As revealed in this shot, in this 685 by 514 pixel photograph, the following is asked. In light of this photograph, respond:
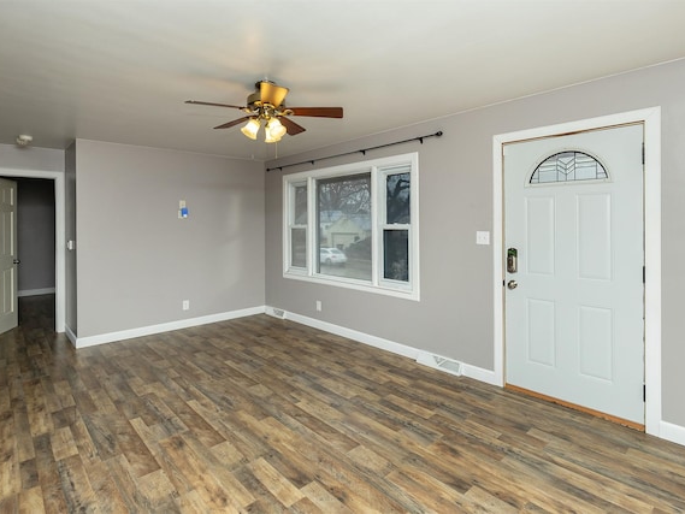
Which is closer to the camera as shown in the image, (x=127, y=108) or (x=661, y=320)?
(x=661, y=320)

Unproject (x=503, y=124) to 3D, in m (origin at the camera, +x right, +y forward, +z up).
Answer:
(1.37, 3.37, 1.13)

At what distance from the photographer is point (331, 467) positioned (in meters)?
2.31

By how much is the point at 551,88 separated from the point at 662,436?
2.57 meters

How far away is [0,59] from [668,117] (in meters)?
4.26

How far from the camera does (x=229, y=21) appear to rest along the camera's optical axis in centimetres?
199

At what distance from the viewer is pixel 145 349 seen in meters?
4.43

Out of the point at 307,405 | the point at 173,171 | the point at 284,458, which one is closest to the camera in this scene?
the point at 284,458

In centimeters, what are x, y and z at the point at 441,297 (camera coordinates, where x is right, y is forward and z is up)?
(98, 391, -41)

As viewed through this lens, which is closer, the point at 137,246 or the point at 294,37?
the point at 294,37

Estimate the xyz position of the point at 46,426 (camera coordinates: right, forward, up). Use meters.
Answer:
(-2.10, 2.71, -1.20)

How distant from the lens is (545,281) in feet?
10.6

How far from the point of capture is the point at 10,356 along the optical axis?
414 centimetres

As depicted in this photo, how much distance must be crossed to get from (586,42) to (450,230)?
1827 millimetres

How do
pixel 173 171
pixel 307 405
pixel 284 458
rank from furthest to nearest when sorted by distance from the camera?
pixel 173 171 → pixel 307 405 → pixel 284 458

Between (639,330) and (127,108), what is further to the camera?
(127,108)

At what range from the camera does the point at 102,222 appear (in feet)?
15.2

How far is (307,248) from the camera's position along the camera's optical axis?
218 inches

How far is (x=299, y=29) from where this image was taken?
82.0 inches

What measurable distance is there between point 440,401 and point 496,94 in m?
2.51

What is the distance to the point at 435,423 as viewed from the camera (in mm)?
2839

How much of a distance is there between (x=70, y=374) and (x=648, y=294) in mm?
4863

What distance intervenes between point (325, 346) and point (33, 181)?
7.02 m
